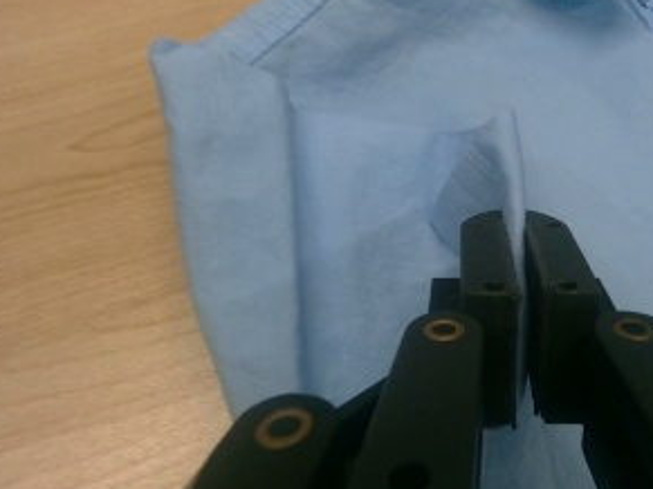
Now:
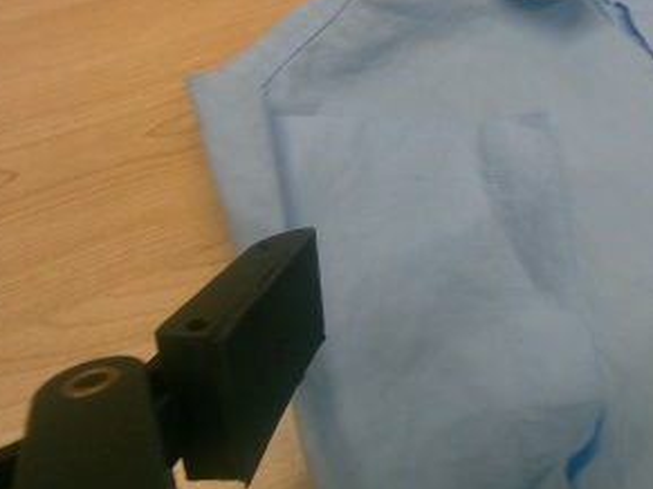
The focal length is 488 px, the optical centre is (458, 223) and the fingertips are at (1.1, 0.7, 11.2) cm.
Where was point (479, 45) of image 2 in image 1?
[496, 50]
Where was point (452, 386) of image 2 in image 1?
out of view
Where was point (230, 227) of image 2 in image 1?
[189, 271]
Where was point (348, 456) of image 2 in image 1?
out of view
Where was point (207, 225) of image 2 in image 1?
[144, 272]
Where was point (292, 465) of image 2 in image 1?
out of view
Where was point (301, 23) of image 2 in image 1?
[278, 12]
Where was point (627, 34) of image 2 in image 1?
out of view
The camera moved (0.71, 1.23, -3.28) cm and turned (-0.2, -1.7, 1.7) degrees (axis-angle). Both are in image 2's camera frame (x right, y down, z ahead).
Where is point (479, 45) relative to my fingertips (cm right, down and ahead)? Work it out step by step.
Same point in image 1: (496, 50)
Lens distortion: small
With the camera's turn undone = (496, 50) rotated by (0.2, 1.7, -1.7) degrees = (505, 46)
Shift in x = 505 − 479 = 26 px
Pixels from centre = 505 − 458 = 47 px
Depth = (focal length × move right − pixels from centre × move ahead) / shift = (488 × 0.71 − 47 × (-3.28)) / 26 = (346.48 − (-154.16)) / 26 = 500.64 / 26 = 19.3 cm
Right of the camera = (x − centre x) × depth / focal length = (479 − 458) × 19.3 / 488 = 0.8 cm
Down from the camera = (y − centre y) × depth / focal length = (45 − 223) × 19.3 / 488 = -7.0 cm
From the fingertips = (right, down, depth) − fingertips = (0.8, -7.0, 19.3) − (1.1, 0.7, 11.2) = (-0.3, -7.7, 8.1) cm
If I closed now, would that point be between the fingertips? no
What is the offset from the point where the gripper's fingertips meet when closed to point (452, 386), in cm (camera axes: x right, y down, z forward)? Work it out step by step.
Same point in image 1: out of view, so can't triangulate
Estimated depth ≈ 13.5 cm
Right of the camera = (x − centre x) × depth / focal length = (452 − 458) × 13.5 / 488 = -0.2 cm
Down from the camera = (y − centre y) × depth / focal length = (386 − 223) × 13.5 / 488 = 4.5 cm
From the fingertips = (right, down, depth) − fingertips = (-0.2, 4.5, 13.5) − (1.1, 0.7, 11.2) = (-1.3, 3.8, 2.3) cm
If I closed now, would that point be between the fingertips? no
